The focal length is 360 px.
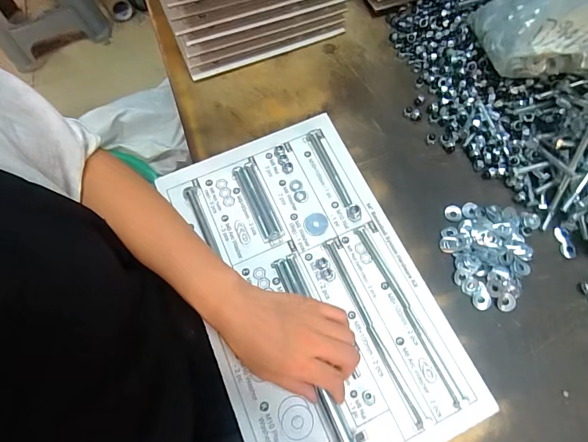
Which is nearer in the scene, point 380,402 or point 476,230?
point 380,402

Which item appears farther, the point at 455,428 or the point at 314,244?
the point at 314,244

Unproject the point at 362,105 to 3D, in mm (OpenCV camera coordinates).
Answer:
(98, -161, 504)

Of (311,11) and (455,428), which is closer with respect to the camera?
(455,428)

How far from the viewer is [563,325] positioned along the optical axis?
370mm

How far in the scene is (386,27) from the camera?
550mm

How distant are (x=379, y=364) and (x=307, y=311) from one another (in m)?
0.107

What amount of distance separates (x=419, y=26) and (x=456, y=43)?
0.078 meters

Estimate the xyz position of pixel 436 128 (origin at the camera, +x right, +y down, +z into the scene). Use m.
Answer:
(0.192, -0.124, 0.474)

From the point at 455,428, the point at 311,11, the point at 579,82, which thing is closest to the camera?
the point at 455,428

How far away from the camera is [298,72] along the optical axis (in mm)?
535

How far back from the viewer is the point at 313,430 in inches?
13.75

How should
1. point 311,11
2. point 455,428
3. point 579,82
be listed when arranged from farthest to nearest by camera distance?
point 311,11, point 579,82, point 455,428

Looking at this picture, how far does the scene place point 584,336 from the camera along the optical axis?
0.365 meters

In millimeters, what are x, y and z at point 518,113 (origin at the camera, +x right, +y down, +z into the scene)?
(279, -132, 432)

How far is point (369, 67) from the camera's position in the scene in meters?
0.529

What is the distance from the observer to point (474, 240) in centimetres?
40.7

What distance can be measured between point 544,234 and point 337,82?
0.335m

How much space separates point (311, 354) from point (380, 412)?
4.35 inches

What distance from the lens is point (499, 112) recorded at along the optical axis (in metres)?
0.447

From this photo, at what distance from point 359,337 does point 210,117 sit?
0.345 metres

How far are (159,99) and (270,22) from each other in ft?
2.376

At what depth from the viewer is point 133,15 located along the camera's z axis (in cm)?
162.3
